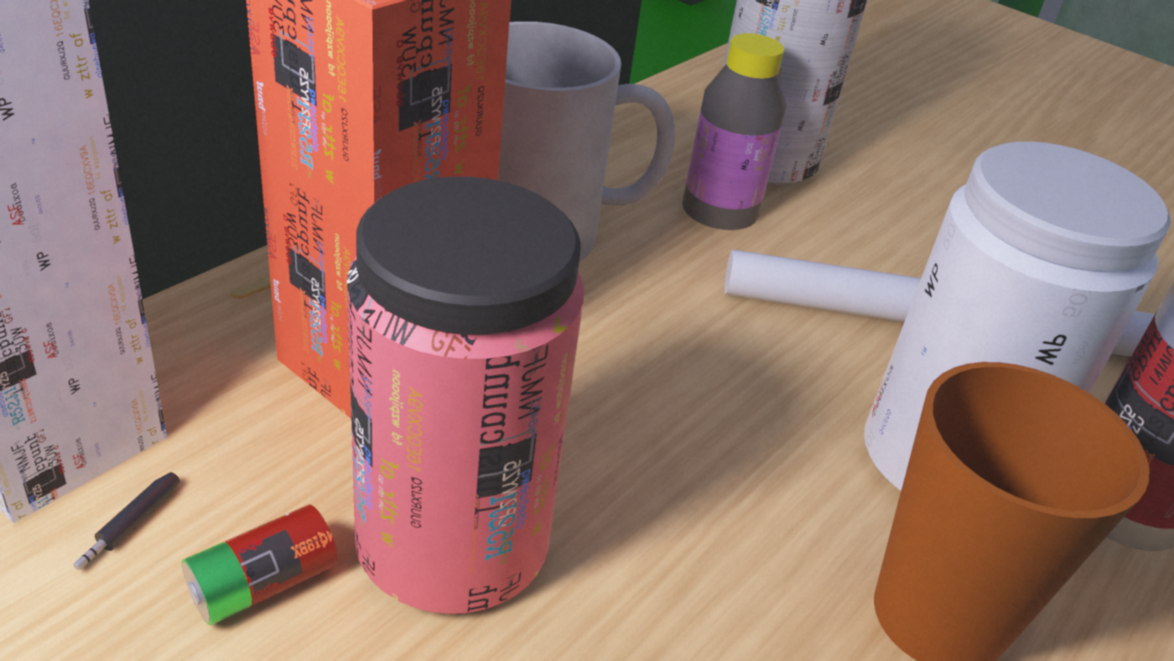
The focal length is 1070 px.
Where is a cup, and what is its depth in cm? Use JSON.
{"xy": [989, 538], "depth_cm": 35.7}
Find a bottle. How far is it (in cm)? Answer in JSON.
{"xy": [736, 136], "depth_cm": 60.5}
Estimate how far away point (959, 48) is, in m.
0.912
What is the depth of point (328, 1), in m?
0.365
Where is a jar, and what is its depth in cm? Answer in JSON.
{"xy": [1022, 280], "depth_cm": 39.9}
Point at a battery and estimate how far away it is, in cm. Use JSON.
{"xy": [259, 563], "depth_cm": 38.8}
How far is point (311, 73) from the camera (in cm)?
38.9
